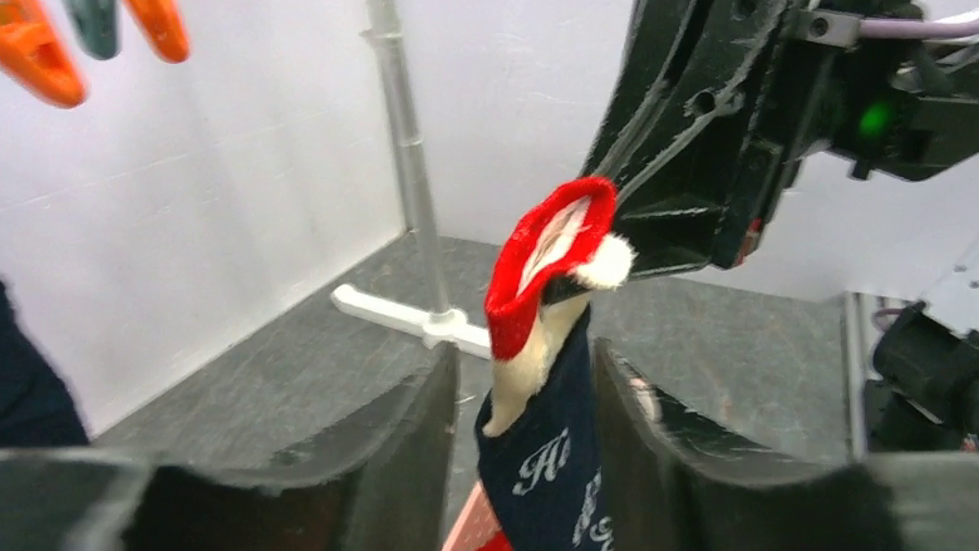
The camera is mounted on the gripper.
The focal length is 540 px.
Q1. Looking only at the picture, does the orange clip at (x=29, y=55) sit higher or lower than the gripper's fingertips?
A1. Higher.

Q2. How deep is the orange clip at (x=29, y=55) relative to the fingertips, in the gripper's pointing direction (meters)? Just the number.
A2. 0.104

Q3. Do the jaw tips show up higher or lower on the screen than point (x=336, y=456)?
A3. Higher.

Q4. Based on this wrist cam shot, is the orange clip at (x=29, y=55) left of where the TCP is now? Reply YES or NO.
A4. YES.

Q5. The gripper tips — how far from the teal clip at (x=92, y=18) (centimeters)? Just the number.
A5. 26.9

